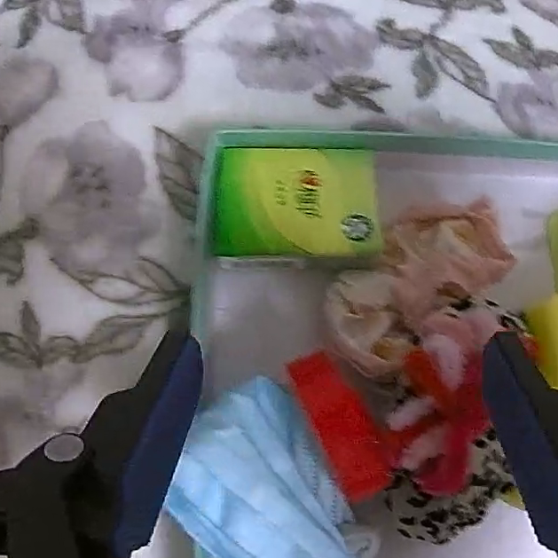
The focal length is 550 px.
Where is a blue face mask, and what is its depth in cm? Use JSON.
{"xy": [253, 491], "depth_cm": 15.0}
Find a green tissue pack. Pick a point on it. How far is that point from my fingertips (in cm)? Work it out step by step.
Where the fingertips would meet: at (336, 342), depth ~ 13.1 cm
Green tissue pack: at (283, 202), depth ~ 21.1 cm
Ahead = object depth - fingertip depth = 21.1 - 13.1 = 8.0 cm
Right of the fingertips ~ -2.1 cm
Down from the fingertips ~ -3.4 cm
Total distance = sqrt(ahead**2 + right**2 + down**2) = sqrt(8.0**2 + (-2.1)**2 + (-3.4)**2) = 8.9 cm
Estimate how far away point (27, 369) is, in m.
0.20
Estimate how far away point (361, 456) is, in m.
0.16
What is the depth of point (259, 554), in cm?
15.0
